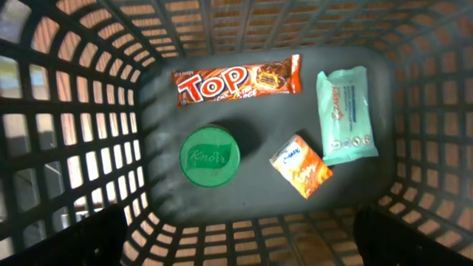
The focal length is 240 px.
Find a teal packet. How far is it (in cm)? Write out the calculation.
Location: (342, 89)
Endpoints: (338, 70), (351, 161)
Apparent size = sqrt((351 - 338)**2 + (161 - 70)**2) = 92 px
Real size ~ 12.5 cm
Depth = focal length * real size / apparent size = 240 * 12.5 / 92 = 32.6 cm
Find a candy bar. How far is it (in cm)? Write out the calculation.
Location: (248, 80)
Endpoints: (178, 90), (299, 73)
Apparent size = sqrt((299 - 178)**2 + (90 - 73)**2) = 122 px
Real size ~ 16.4 cm
Depth = focal length * real size / apparent size = 240 * 16.4 / 122 = 32.3 cm
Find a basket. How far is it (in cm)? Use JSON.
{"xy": [96, 128], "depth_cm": 23.0}
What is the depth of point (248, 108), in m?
0.338
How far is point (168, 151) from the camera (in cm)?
33.7
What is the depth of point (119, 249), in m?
0.092
